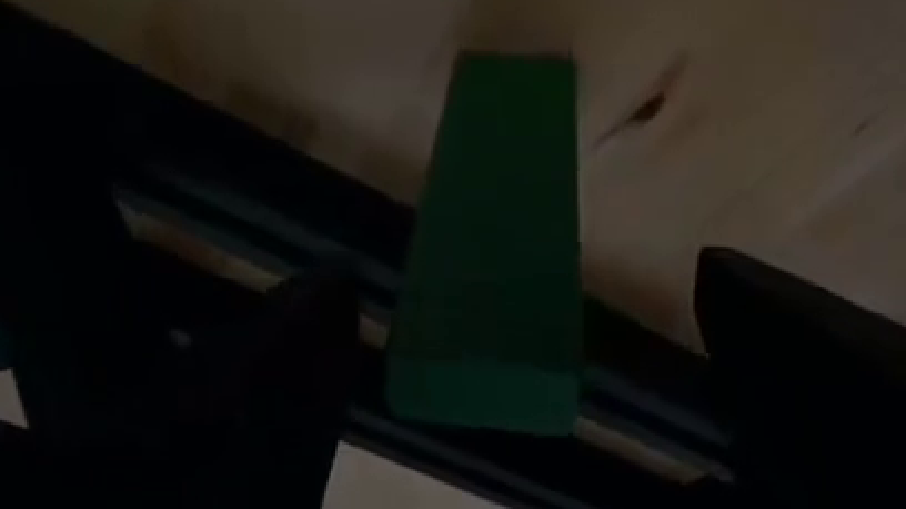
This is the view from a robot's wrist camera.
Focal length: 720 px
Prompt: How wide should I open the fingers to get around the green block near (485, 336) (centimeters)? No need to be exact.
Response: 2 centimeters, roughly.

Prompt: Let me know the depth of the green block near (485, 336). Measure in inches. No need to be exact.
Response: It's about 4 inches away.

